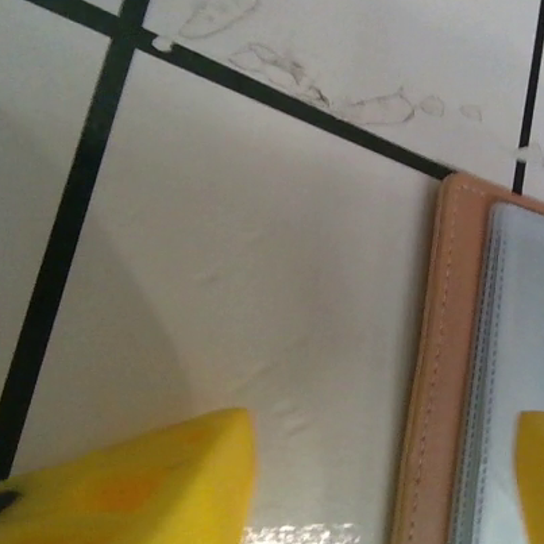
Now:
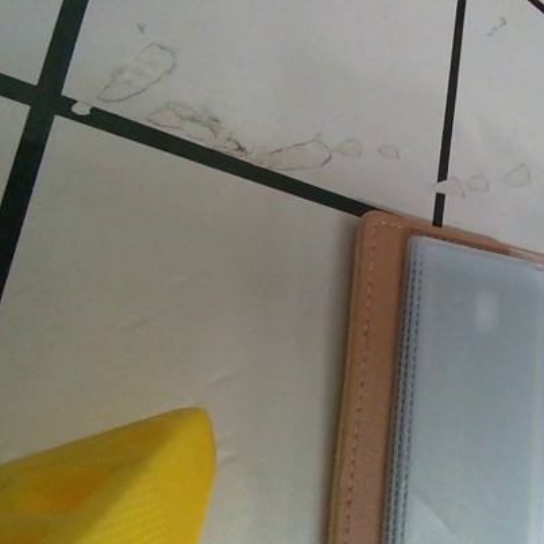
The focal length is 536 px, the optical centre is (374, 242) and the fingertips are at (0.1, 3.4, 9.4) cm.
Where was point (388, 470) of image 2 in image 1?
[460, 449]
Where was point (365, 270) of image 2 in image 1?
[445, 237]
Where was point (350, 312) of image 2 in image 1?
[427, 281]
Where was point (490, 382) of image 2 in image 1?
out of view
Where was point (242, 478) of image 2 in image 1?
[310, 449]
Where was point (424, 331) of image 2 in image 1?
[505, 305]
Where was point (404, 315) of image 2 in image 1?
[484, 287]
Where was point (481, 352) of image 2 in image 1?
out of view
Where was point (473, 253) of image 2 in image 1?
out of view
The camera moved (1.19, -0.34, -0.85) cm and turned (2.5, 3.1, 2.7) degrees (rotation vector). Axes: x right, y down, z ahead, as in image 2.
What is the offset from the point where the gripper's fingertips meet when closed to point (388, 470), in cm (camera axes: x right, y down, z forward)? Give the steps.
Same point in image 1: (460, 449)
Lens distortion: small
Corrected for the turn = (460, 449) rotated by (-2.5, -3.1, -2.7) degrees = (442, 471)
Disparity in x = 442 - 388 = 54 px
Pixels from centre = 442 - 374 = 68 px
Depth = (focal length * move right - pixels from centre * move ahead) / disparity = (536 * 1.19 - 68 * (-0.85)) / 54 = (637.84 - (-57.8)) / 54 = 695.64 / 54 = 12.9 cm
Right of the camera = (x - centre x) * depth / focal length = (388 - 374) * 12.9 / 536 = 0.3 cm
Down from the camera = (y - centre y) * depth / focal length = (470 - 242) * 12.9 / 536 = 5.5 cm
Offset = (right, down, depth) - fingertips = (0.3, 5.5, 12.9) - (0.1, 3.4, 9.4) = (0.2, 2.1, 3.5) cm
Would the fingertips close on that exact spot? no
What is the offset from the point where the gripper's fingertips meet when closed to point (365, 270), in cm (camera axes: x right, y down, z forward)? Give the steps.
Same point in image 1: (445, 237)
Lens distortion: small
Corrected for the turn = (445, 237) rotated by (-2.5, -3.1, -2.7) degrees = (416, 258)
Disparity in x = 416 - 365 = 51 px
Pixels from centre = 416 - 374 = 42 px
Depth = (focal length * move right - pixels from centre * move ahead) / disparity = (536 * 1.19 - 42 * (-0.85)) / 51 = (637.84 - (-35.7)) / 51 = 673.54 / 51 = 13.2 cm
Right of the camera = (x - centre x) * depth / focal length = (365 - 374) * 13.2 / 536 = -0.2 cm
Down from the camera = (y - centre y) * depth / focal length = (270 - 242) * 13.2 / 536 = 0.7 cm
Offset = (right, down, depth) - fingertips = (-0.2, 0.7, 13.2) - (0.1, 3.4, 9.4) = (-0.3, -2.7, 3.8) cm
Would the fingertips close on that exact spot? no
